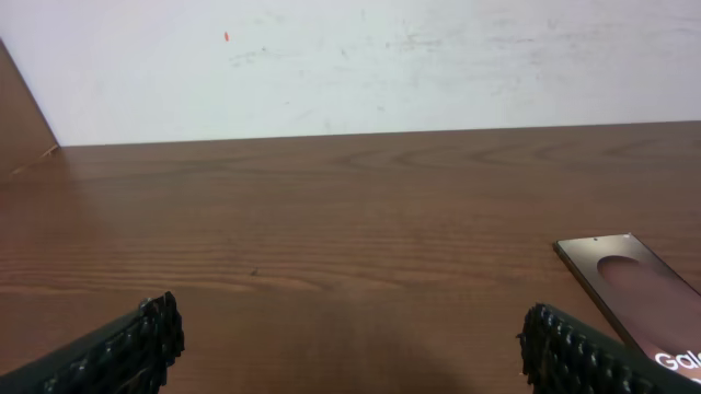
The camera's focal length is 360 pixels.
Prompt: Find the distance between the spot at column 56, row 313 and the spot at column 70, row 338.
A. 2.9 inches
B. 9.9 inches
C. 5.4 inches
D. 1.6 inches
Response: D. 1.6 inches

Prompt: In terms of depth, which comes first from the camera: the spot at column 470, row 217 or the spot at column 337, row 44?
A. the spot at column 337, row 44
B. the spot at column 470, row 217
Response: B. the spot at column 470, row 217

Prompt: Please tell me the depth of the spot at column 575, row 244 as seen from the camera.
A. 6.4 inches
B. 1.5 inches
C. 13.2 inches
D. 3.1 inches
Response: C. 13.2 inches

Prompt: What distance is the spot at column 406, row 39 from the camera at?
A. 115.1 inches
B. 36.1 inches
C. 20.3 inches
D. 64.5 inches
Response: C. 20.3 inches

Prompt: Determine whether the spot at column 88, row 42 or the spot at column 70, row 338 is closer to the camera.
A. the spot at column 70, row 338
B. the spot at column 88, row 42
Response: A. the spot at column 70, row 338

